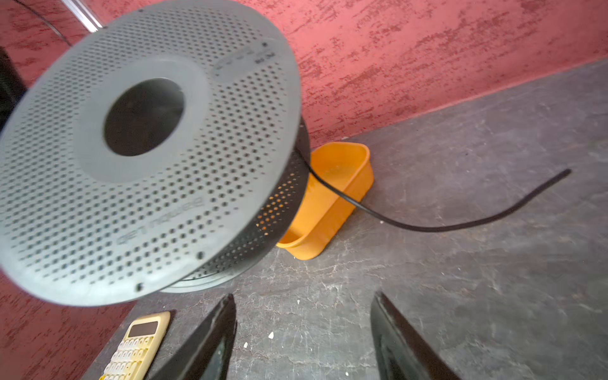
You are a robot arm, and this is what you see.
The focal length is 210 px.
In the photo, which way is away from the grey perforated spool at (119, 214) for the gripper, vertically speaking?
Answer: Down.
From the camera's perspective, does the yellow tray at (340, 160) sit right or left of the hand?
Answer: Right.
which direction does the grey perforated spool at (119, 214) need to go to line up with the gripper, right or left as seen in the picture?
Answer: Right.
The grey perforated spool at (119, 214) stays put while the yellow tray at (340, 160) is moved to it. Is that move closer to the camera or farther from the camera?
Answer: Closer.
